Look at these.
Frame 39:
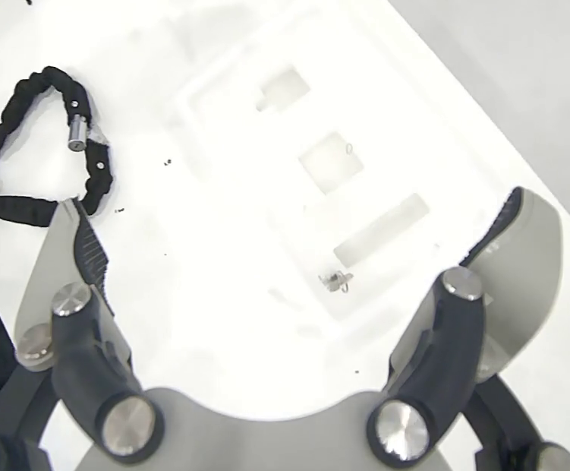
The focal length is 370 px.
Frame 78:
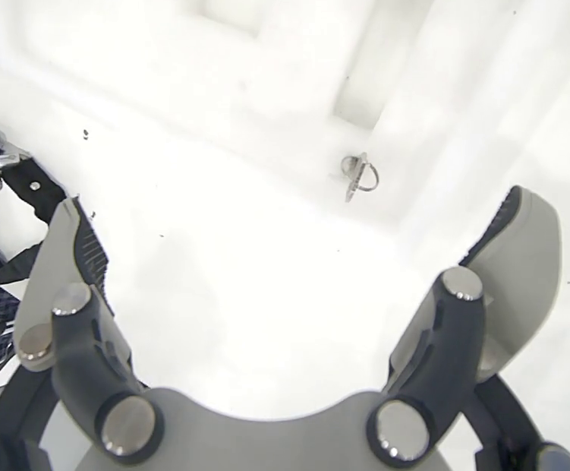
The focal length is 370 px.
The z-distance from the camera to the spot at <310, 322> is 31 centimeters.
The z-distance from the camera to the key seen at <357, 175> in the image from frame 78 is 20 centimeters.
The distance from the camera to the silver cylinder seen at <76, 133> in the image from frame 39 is 39 centimeters.
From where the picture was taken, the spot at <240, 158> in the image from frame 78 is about 22 centimeters away.
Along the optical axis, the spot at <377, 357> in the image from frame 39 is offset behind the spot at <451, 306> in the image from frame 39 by 31 centimeters.
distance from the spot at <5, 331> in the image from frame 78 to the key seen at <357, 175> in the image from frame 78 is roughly 86 centimeters
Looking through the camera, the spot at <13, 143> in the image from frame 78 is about 33 centimeters away.
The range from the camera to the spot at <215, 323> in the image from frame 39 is 42 centimeters.
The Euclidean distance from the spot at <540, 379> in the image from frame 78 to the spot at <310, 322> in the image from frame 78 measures 17 centimeters.
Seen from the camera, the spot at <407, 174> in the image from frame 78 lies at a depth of 19 centimeters.
